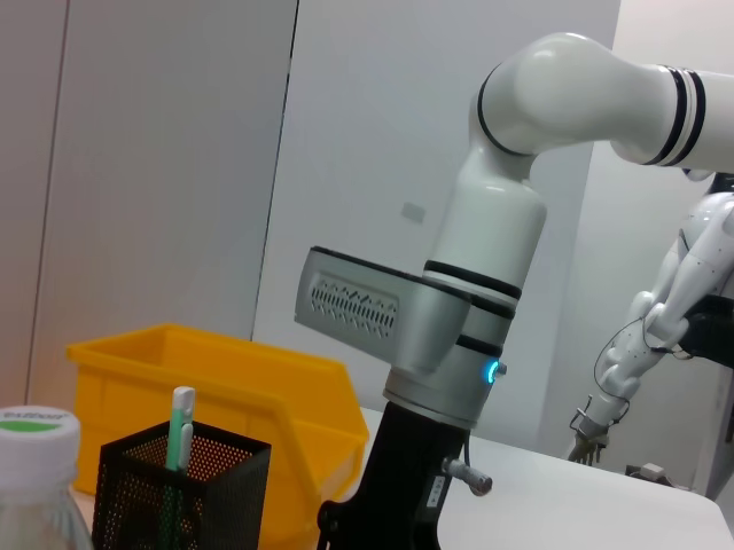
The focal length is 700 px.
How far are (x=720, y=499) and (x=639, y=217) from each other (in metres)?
0.960

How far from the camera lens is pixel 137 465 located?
0.384 m

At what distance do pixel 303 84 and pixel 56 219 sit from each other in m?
0.436

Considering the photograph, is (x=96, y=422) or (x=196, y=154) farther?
(x=196, y=154)

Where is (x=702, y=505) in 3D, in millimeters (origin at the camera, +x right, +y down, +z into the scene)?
(361, 241, 742)

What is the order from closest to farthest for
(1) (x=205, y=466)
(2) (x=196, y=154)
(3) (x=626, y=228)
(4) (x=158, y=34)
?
(1) (x=205, y=466)
(4) (x=158, y=34)
(2) (x=196, y=154)
(3) (x=626, y=228)

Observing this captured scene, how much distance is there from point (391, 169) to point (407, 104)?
0.083m

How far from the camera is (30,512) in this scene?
227mm

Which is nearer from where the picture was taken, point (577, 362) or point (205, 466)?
point (205, 466)

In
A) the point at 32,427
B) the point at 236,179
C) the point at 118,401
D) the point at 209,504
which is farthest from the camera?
the point at 236,179

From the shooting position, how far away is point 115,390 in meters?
0.539

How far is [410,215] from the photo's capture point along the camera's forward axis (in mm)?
905

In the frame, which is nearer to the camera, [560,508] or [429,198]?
[560,508]

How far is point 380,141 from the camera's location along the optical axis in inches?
35.71

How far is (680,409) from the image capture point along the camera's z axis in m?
2.513

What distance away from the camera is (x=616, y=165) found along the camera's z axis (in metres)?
2.441

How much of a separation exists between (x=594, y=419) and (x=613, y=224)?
2.603 feet

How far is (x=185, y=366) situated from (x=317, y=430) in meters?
0.142

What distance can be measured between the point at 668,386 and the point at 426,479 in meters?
2.382

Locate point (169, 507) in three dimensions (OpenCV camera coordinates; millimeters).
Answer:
(-102, 123, 377)

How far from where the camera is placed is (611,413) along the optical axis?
1967mm

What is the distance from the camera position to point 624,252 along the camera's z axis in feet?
8.089

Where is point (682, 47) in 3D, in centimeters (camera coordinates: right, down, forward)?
(104.5, -74.6, 227.9)
